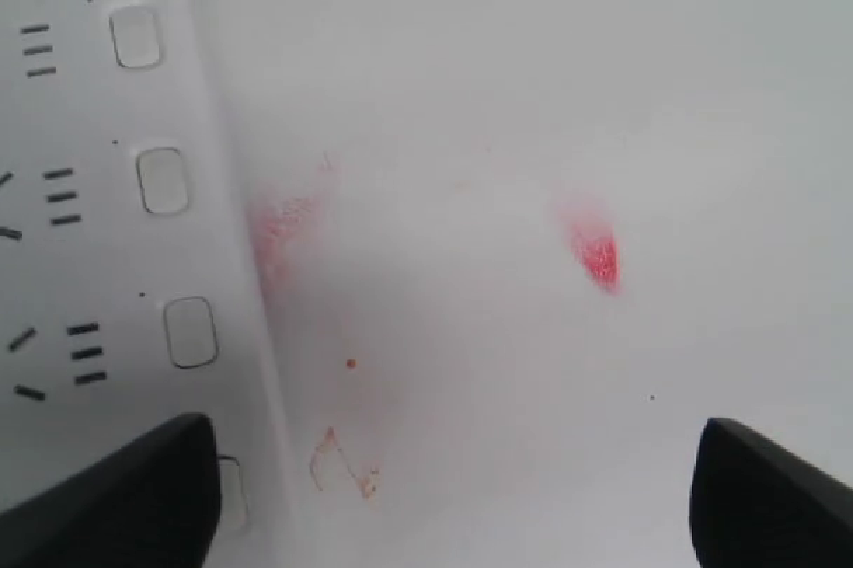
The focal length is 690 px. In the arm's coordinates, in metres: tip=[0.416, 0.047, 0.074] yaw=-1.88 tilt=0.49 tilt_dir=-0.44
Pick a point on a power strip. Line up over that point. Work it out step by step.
Power strip: at (132, 312)
Spot straight below the gripper: (424, 456)
Offset right in the image ≈ -0.079 m
Offset up in the image ≈ 0.039 m
Image right, in the arm's axes = (cos(yaw), sin(yaw)) = (cos(-1.88), sin(-1.88)) = (-0.304, -0.953)
Image up, in the arm's axes = (-sin(yaw), cos(yaw)) = (0.953, -0.304)
Move = offset right · image right + offset up · image up = -0.079 · (-0.304, -0.953) + 0.039 · (0.953, -0.304) = (0.061, 0.063) m
Target = tip + move = (0.416, 0.047) + (0.061, 0.063) = (0.477, 0.110) m
Distance to move = √(0.061² + 0.063²) = 0.088 m
Lined up before the move (within 0.02 m)? 0.088 ≥ 0.02, so no
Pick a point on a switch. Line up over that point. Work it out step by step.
Switch: at (191, 340)
Spot straight below the gripper: (424, 456)
Offset right in the image ≈ -0.063 m
Offset up in the image ≈ 0.031 m
Image right, in the arm's axes = (cos(yaw), sin(yaw)) = (cos(-1.88), sin(-1.88)) = (-0.304, -0.953)
Image up, in the arm's axes = (-sin(yaw), cos(yaw)) = (0.953, -0.304)
Move = offset right · image right + offset up · image up = -0.063 · (-0.304, -0.953) + 0.031 · (0.953, -0.304) = (0.049, 0.051) m
Target = tip + move = (0.416, 0.047) + (0.049, 0.051) = (0.465, 0.098) m
Distance to move = √(0.049² + 0.051²) = 0.071 m
Lined up before the move (within 0.02 m)? 0.071 ≥ 0.02, so no
